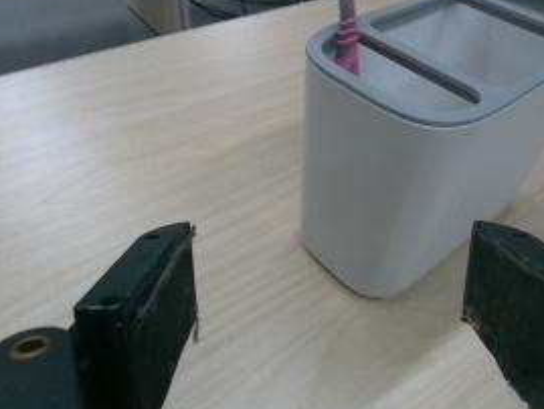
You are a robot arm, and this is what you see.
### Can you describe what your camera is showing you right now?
A white container with a grey rim and divided compartments stands on a light wood-grain table, with a pink and grey stick-like item inside it. The two dark fingers of my gripper show at the lower left and right edges. Behind the table there is a grey floor with some dark cables.

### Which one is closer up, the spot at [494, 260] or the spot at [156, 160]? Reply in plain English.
The spot at [494, 260] is nearer.

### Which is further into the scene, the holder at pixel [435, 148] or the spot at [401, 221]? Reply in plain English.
I think the spot at [401, 221].

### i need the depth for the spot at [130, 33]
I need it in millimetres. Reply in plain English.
Close to 1834 millimeters.

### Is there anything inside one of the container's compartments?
Yes, a slim item is standing in one of them.

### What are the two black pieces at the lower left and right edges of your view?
They are the fingers of my gripper.

